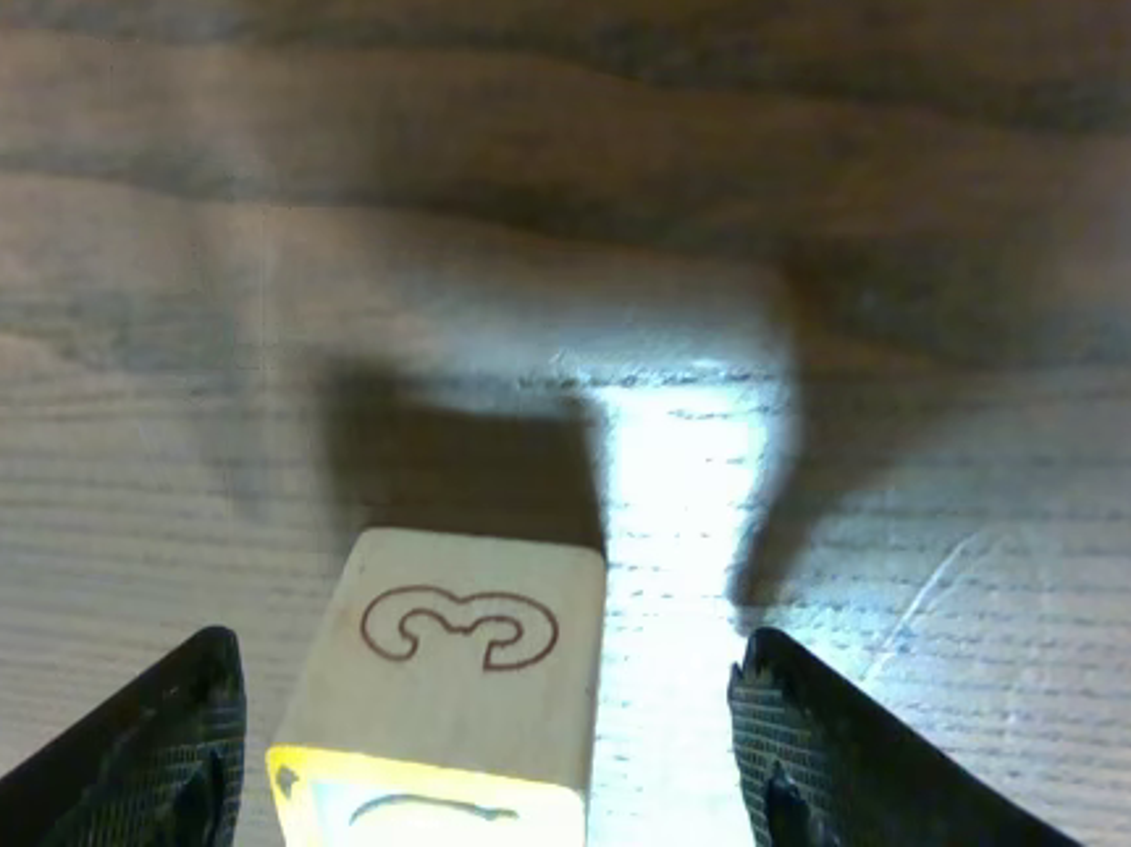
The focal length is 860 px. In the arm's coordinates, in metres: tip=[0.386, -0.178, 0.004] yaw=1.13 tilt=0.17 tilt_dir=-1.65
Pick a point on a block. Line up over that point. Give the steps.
Block: at (431, 753)
Going straight down, the gripper lands at: (472, 677)
Error right in the picture ≈ -0.001 m
Error up in the picture ≈ 0.009 m, after correcting for the viewing angle (in raw pixels, the point is below the landing spot)
Picture right, in the arm's axes = (cos(yaw), sin(yaw)) = (cos(1.13), sin(1.13)) = (0.427, 0.904)
Picture up, in the arm's axes = (-sin(yaw), cos(yaw)) = (-0.904, 0.427)
Move = error right × picture right + error up × picture up = -0.001 × (0.427, 0.904) + 0.009 × (-0.904, 0.427) = (-0.009, 0.003) m
Target = tip + move = (0.386, -0.178) + (-0.009, 0.003) = (0.377, -0.175) m
Distance to move = √((-0.009)² + 0.003²) = 0.009 m
Lined up already (within 0.02 m)? 0.009 < 0.02, so yes
